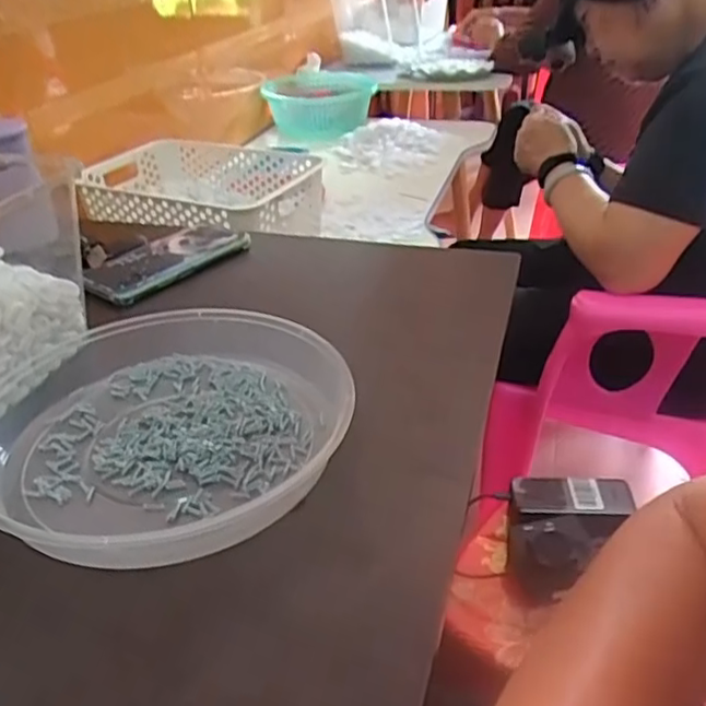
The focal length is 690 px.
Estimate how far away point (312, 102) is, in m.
1.515
